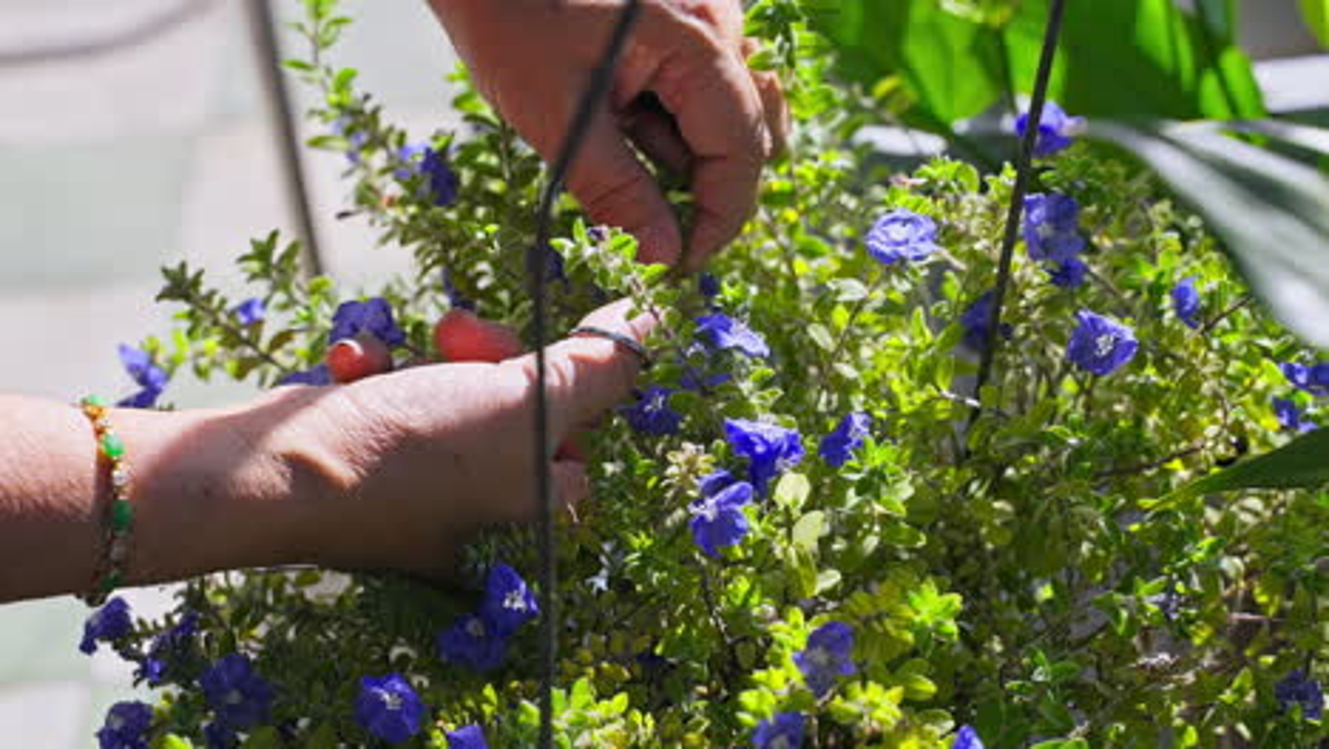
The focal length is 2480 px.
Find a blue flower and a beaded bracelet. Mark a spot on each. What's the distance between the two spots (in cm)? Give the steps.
Blue flower: at (765, 449), depth ≈ 72.8 cm
Beaded bracelet: at (117, 503), depth ≈ 73.8 cm
Gap in the image plane ≈ 19.3 cm
Depth gap = 73.8 - 72.8 = 1.0 cm
Straight-line distance = √(gap in the image plane² + depth gap²) = √(19.3² + 1.0²) = 19.3 cm
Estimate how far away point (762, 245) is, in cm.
90.6
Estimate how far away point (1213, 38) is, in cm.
97.4
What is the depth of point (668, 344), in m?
0.759
